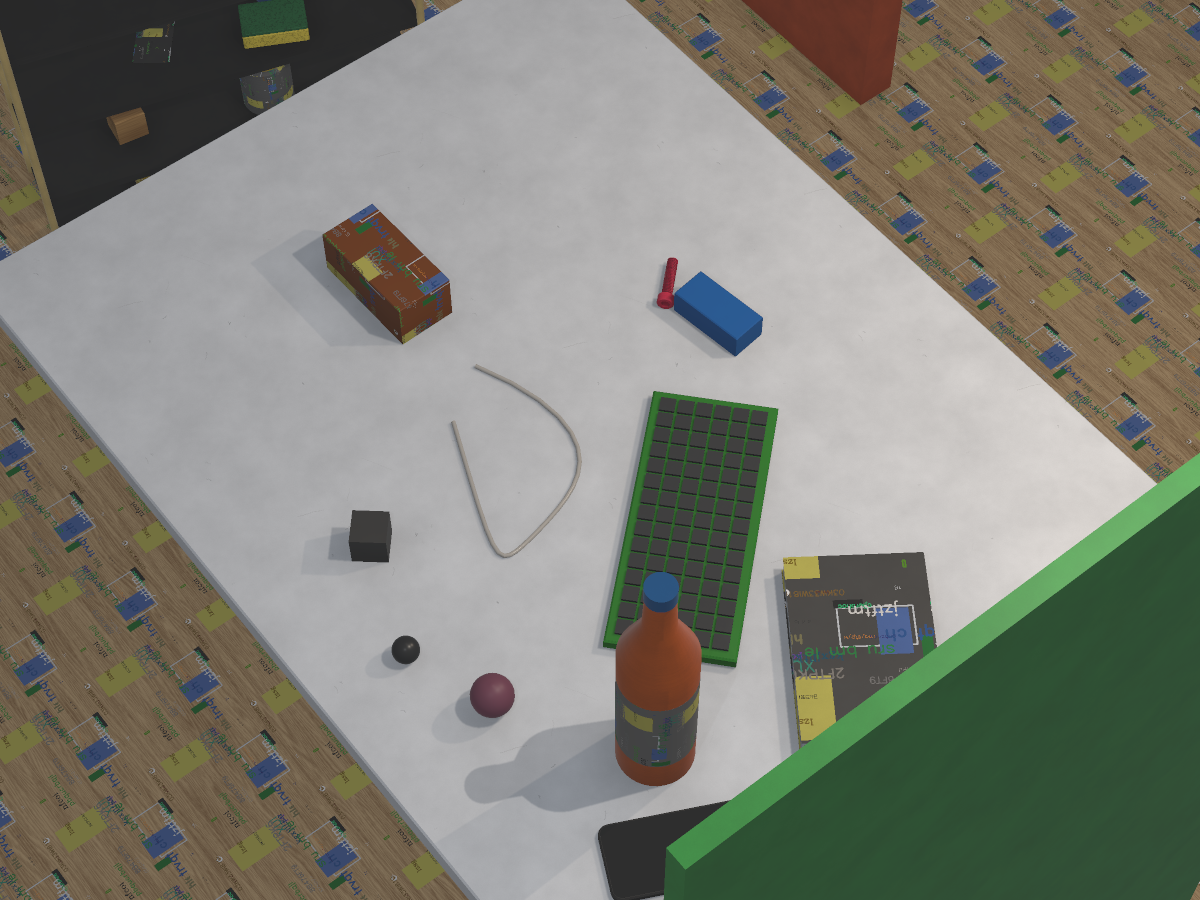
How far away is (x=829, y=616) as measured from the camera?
234.4cm

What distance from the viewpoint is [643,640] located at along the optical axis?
209.3 cm

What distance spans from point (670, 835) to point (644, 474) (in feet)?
1.291

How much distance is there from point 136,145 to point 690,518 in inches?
60.62

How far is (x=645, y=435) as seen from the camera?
8.121ft

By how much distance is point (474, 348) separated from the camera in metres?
2.553

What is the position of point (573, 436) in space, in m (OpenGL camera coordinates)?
(-0.027, 0.014, -2.485)

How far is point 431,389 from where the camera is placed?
2.524m

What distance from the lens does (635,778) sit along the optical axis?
226.8 cm

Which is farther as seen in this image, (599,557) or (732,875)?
(599,557)

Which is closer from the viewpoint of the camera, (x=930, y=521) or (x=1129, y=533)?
(x=1129, y=533)

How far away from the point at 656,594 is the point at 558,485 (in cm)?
43.8

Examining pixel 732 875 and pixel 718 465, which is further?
pixel 718 465

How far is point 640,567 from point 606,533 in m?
0.062

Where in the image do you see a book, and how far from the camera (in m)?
(852, 629), 2.336 m

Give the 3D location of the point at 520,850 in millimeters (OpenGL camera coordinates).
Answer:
(-73, -368, -2235)

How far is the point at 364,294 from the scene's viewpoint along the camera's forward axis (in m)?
2.564

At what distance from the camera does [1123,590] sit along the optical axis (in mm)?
1822
